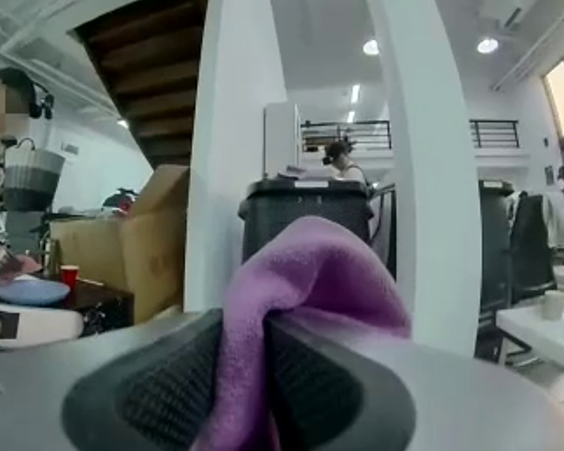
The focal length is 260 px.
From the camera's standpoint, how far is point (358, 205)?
110.7cm

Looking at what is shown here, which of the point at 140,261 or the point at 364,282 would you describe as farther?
the point at 140,261

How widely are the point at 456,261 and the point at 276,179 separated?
69.0 cm

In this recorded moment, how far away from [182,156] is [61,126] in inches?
73.19

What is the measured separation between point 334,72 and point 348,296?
236.61 inches

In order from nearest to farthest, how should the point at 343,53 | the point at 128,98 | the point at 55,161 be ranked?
1. the point at 55,161
2. the point at 128,98
3. the point at 343,53

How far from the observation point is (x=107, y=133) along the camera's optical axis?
3279 millimetres

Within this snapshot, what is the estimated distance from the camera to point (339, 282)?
11.7 centimetres

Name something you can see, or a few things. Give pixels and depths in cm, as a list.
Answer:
- cloth [302, 256]: 11.2 cm

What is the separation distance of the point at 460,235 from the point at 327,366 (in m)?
0.837

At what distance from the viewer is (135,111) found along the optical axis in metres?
2.162

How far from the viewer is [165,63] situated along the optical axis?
188.2 centimetres

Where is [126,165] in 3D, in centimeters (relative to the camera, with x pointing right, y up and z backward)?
(-250.4, 92.0, -370.9)

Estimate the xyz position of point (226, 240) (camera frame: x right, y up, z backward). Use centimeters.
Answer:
(-28.3, -8.0, -133.5)

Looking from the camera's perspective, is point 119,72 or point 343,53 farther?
point 343,53

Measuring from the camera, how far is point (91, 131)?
3.002 meters

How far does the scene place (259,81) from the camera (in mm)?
1964

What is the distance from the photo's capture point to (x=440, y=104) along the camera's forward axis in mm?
742
